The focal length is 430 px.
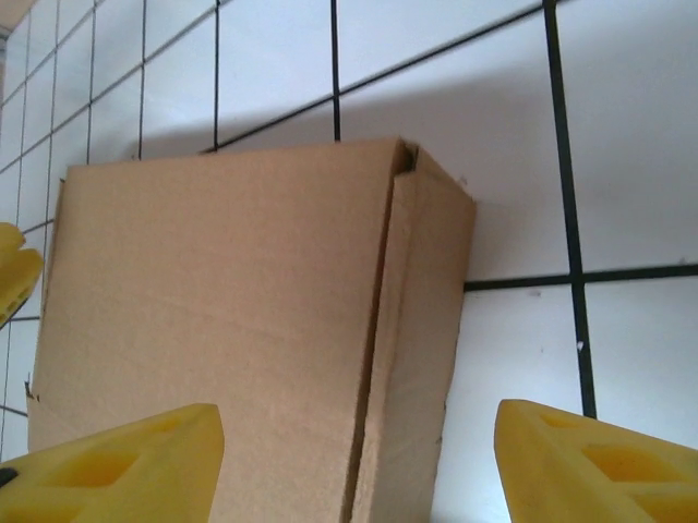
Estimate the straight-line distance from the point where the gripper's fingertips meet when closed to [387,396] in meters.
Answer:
0.033

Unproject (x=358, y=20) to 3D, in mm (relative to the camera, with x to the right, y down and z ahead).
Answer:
(5, -121, 210)

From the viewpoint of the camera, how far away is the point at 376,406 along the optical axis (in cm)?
12.4

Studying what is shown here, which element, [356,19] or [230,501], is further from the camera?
[356,19]

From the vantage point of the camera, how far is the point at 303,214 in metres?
0.146

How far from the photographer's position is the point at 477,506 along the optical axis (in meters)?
0.156

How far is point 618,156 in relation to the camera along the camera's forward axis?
13.8 cm

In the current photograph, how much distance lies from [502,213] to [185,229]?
0.438ft

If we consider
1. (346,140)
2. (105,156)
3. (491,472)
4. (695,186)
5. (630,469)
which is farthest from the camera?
(105,156)

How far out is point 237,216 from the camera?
169mm

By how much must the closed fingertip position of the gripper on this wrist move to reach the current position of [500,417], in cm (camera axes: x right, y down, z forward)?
(3.0, -0.2, -0.2)

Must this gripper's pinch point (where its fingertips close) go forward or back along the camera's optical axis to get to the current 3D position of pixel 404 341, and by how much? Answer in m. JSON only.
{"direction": "forward", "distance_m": 0.034}

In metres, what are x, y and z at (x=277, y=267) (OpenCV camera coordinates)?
(-0.025, 0.001, 0.152)

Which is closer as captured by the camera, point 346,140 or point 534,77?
point 534,77

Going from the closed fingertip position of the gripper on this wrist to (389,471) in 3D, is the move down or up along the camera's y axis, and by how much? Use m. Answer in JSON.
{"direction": "down", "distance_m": 0.028}

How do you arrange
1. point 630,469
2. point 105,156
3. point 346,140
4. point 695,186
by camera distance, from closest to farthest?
point 630,469 < point 695,186 < point 346,140 < point 105,156

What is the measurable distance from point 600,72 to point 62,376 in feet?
1.045

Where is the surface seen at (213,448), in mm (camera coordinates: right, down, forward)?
(-28, 38, 89)

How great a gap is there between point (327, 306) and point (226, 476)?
80 millimetres

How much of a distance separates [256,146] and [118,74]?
8.53 inches

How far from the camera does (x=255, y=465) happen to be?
15.1 centimetres

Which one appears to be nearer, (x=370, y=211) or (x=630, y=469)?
(x=630, y=469)

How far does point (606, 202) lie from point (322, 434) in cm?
11.8

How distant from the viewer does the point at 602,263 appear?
0.453 ft

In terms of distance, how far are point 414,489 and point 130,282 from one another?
0.168 meters

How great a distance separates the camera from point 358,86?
0.678 ft

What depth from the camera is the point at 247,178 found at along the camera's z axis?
168 mm
